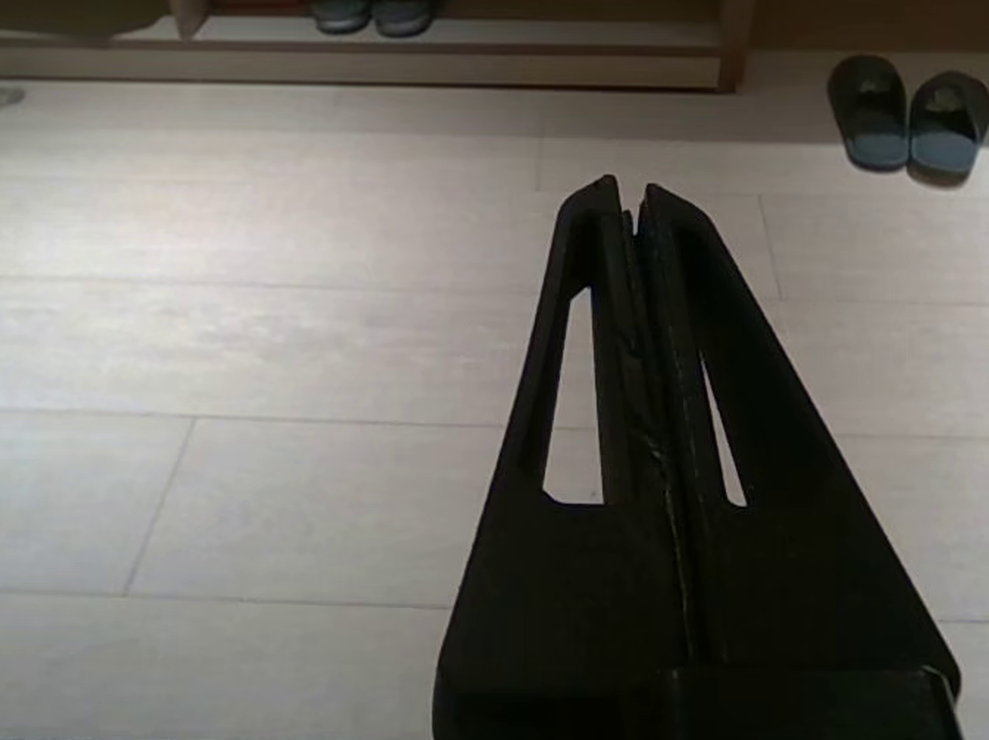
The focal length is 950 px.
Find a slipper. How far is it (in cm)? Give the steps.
Location: (864, 84)
Opposite edges: (836, 119), (907, 108)
Apparent size = sqrt((907 - 836)^2 + (119 - 108)^2) = 72 px
Physical size ≈ 10.4 cm
Depth = focal length * physical size / apparent size = 950 * 10.4 / 72 = 137.2 cm
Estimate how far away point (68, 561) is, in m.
0.825
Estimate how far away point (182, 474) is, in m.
0.897
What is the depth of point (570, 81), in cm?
142.1
